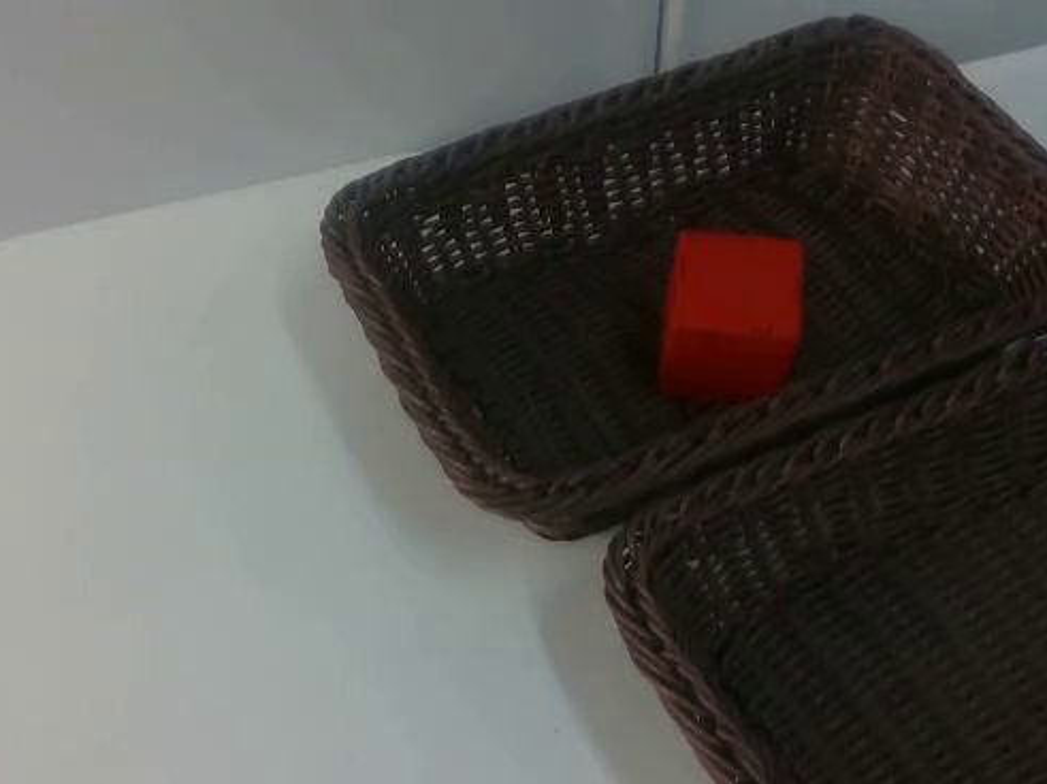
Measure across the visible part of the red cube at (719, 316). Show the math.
Real size ≈ 5.3 cm
Edge pixels: (664, 311), (802, 325)
Size in the image = √((802 - 664)² + (325 - 311)²) = 139 px
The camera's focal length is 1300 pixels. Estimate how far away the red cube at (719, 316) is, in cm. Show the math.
Distance = focal length · real size / size in the image = 1300 · 5.3 / 139 = 49.6 cm
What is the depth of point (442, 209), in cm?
56.7
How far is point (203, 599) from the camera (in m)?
0.52
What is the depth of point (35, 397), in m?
0.58
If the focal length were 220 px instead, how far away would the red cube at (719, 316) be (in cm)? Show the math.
Distance = focal length · real size / size in the image = 220 · 5.3 / 139 = 8.4 cm
